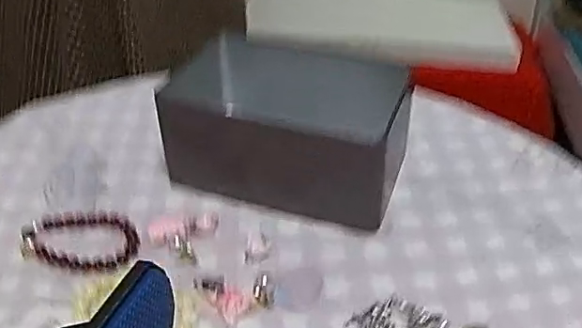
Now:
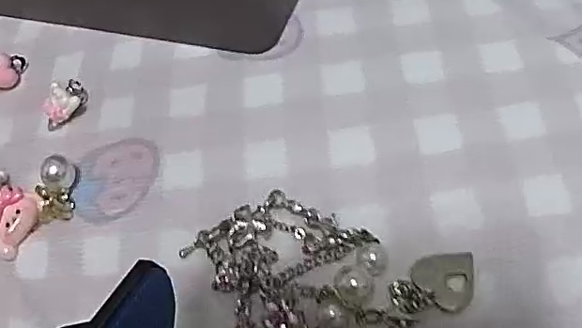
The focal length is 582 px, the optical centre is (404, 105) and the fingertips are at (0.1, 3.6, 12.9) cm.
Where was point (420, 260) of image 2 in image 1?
out of view
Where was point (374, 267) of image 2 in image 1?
out of view
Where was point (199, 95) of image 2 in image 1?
[339, 251]
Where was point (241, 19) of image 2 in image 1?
[366, 214]
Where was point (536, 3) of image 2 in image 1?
[512, 214]
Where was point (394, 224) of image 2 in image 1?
[449, 312]
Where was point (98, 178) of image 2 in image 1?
[286, 288]
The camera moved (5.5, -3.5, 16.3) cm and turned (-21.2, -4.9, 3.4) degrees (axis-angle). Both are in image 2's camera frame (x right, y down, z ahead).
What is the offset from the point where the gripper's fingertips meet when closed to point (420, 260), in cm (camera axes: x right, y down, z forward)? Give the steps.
In image 1: out of view, so can't triangulate
Estimated depth ≈ 13.8 cm
Right of the camera = (x − centre x) × depth ÷ focal length = (420 − 404) × 13.8 ÷ 582 = 0.4 cm
Down from the camera = (y − centre y) × depth ÷ focal length = (260 − 105) × 13.8 ÷ 582 = 3.7 cm
Offset = (right, down, depth) − fingertips = (0.4, 3.7, 13.8) − (0.1, 3.6, 12.9) = (0.3, 0.1, 0.9) cm
Between the fingers? maybe
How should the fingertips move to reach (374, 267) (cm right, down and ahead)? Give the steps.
In image 1: out of view, so can't triangulate
Estimated depth ≈ 13.7 cm
Right of the camera = (x − centre x) × depth ÷ focal length = (374 − 404) × 13.7 ÷ 582 = -0.7 cm
Down from the camera = (y − centre y) × depth ÷ focal length = (267 − 105) × 13.7 ÷ 582 = 3.8 cm
Offset = (right, down, depth) − fingertips = (-0.7, 3.8, 13.7) − (0.1, 3.6, 12.9) = (-0.8, 0.2, 0.8) cm
Between the fingers? maybe
